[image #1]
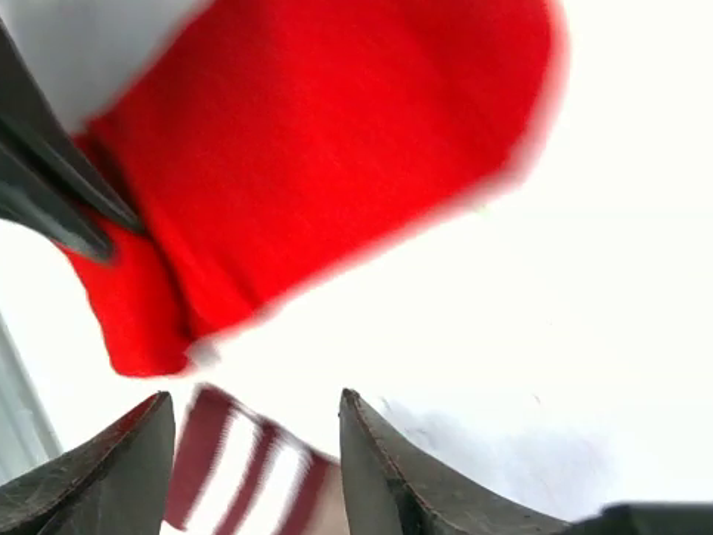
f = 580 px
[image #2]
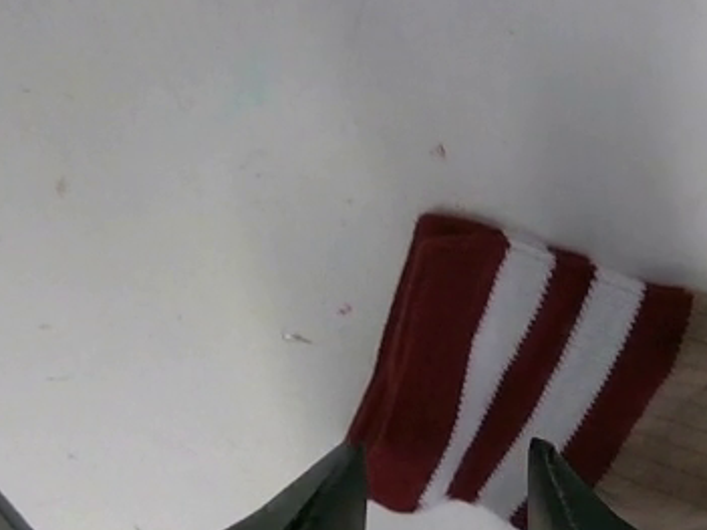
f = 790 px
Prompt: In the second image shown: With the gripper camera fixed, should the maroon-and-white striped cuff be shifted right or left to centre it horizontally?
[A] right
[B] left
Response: [B]

